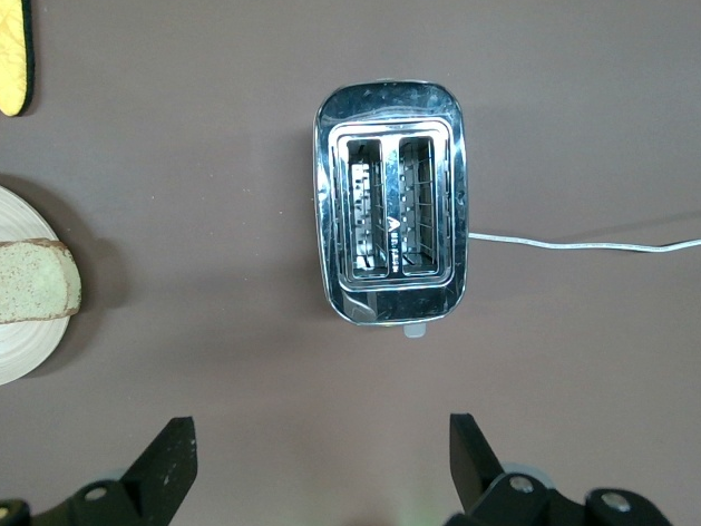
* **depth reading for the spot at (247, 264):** 624 mm
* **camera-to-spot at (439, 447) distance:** 671 mm
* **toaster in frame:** yes
